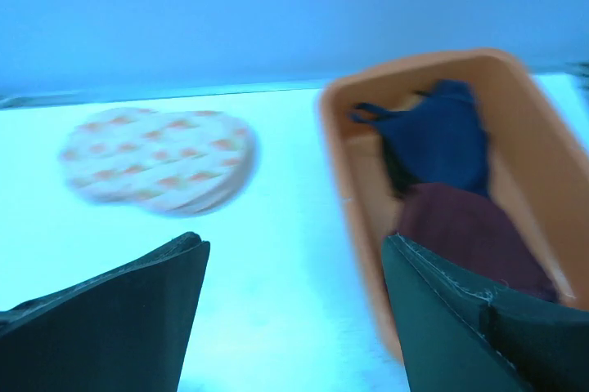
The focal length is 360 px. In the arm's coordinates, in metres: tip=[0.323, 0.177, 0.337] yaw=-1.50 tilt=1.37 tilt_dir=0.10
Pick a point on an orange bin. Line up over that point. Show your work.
Orange bin: pixel (585, 238)
Spot straight below the gripper: (334, 337)
Error right in the picture ~ 0.292 m
Error up in the picture ~ 0.092 m
Picture right, in the arm's axes = (cos(yaw), sin(yaw)) = (cos(-1.50), sin(-1.50)) = (0.071, -0.997)
Picture up, in the arm's axes = (-sin(yaw), cos(yaw)) = (0.997, 0.071)
Move = error right * picture right + error up * picture up = 0.292 * (0.071, -0.997) + 0.092 * (0.997, 0.071) = (0.112, -0.285) m
Goal = tip + move = (0.323, 0.177) + (0.112, -0.285) = (0.435, -0.108) m
Length of the move = sqrt(0.112**2 + (-0.285)**2) = 0.306 m
Lined up to begin with (within 0.02 m)? 0.306 >= 0.02, so no
